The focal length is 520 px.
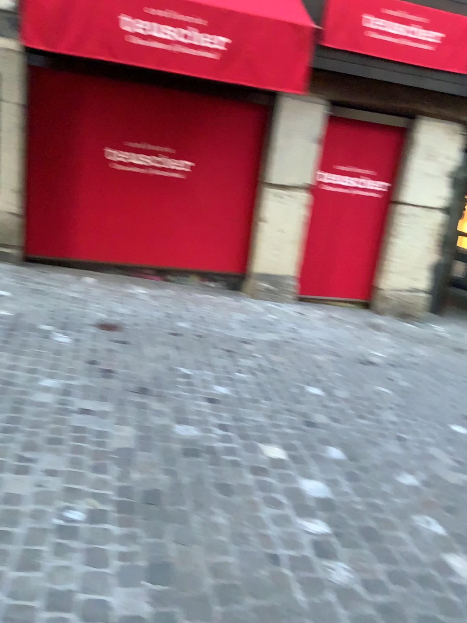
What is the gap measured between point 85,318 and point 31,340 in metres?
0.68

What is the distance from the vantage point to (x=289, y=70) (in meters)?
4.47

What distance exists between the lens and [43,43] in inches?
159

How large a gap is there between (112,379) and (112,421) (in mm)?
534

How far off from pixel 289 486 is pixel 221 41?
358cm

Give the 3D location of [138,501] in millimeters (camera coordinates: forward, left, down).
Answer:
(2031, 370, 774)

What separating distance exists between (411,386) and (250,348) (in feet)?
4.25

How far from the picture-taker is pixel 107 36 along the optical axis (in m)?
4.09

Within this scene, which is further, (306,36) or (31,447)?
(306,36)

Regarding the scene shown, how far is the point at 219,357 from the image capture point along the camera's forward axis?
3.87 metres

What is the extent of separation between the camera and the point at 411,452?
9.67 feet

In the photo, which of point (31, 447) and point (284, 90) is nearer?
point (31, 447)

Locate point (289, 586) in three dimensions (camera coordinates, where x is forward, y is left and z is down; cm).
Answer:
(174, -19, 95)

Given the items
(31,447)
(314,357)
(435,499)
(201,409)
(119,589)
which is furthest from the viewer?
(314,357)

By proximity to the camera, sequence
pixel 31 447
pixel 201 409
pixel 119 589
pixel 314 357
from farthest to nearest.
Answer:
1. pixel 314 357
2. pixel 201 409
3. pixel 31 447
4. pixel 119 589

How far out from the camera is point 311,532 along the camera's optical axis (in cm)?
205

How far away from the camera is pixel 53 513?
186cm

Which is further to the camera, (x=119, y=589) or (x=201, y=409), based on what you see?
(x=201, y=409)

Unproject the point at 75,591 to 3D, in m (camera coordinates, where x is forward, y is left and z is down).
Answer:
(1.54, 0.47, 0.85)

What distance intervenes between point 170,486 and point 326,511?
674 millimetres

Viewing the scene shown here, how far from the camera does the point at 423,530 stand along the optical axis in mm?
2211

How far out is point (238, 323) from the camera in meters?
4.82

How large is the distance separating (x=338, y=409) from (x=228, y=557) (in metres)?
1.69
